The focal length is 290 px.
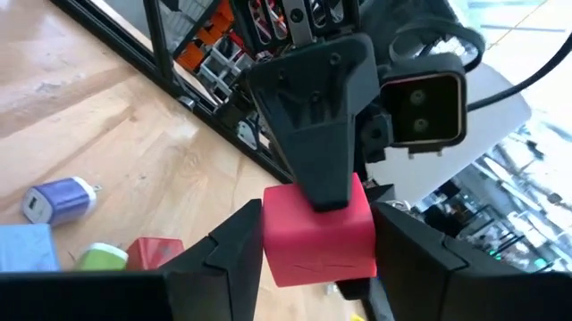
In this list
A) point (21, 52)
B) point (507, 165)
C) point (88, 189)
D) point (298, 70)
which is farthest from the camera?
point (507, 165)

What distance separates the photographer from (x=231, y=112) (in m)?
0.575

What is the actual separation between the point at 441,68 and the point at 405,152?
0.353m

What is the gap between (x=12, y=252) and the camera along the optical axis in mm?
158

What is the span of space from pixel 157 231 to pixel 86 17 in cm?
41.1

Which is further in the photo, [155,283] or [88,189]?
[88,189]

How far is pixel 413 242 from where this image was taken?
7.2 centimetres

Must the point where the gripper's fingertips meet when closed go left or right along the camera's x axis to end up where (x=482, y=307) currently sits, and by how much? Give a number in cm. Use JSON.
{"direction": "right", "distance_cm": 2.4}

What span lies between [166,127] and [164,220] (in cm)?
18.7

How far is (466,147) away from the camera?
19.20 inches

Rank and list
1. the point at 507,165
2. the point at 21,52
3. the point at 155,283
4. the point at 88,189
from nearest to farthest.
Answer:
the point at 155,283 → the point at 88,189 → the point at 21,52 → the point at 507,165

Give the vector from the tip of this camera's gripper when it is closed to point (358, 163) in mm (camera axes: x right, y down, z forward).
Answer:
(35, -17, 77)

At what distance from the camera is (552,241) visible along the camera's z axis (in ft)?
11.175

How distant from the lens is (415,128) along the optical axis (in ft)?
0.596

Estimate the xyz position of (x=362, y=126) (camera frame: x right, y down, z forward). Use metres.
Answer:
(0.046, -0.022, 0.177)

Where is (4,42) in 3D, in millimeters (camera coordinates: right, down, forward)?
(-317, -134, 323)

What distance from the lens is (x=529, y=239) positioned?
138.79 inches

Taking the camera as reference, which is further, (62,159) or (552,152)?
(552,152)

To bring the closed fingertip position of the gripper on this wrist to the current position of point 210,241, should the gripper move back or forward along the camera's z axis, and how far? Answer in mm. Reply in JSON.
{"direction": "back", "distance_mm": 38}

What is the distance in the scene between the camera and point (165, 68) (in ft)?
1.713

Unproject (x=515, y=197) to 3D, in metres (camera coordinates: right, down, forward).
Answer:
(2.931, 0.462, 3.678)

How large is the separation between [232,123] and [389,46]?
0.421 m

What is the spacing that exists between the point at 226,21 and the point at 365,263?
2.469 m

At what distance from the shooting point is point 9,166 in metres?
0.232

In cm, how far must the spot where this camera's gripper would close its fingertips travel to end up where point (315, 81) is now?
6.2

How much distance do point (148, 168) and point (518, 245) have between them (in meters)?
4.583

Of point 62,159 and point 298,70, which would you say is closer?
point 298,70
